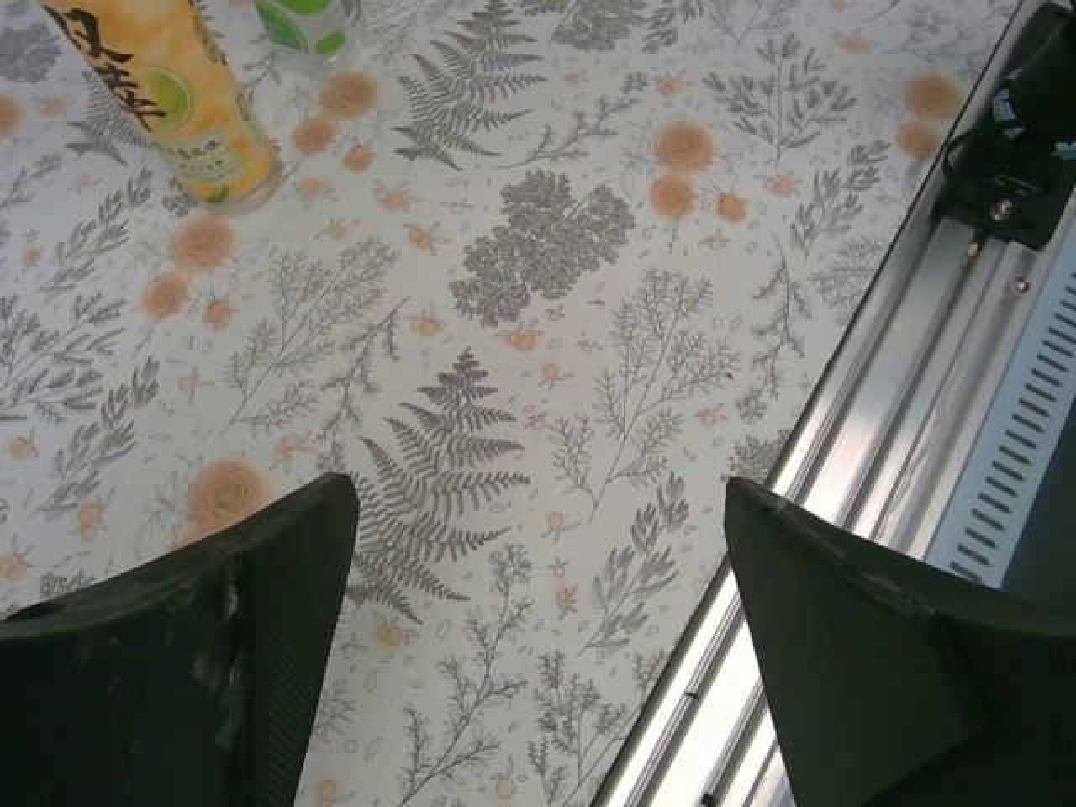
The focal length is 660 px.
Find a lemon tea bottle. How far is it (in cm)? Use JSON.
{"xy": [155, 54], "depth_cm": 31.8}
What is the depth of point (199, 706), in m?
0.084
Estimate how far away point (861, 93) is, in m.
0.458
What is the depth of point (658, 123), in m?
0.451
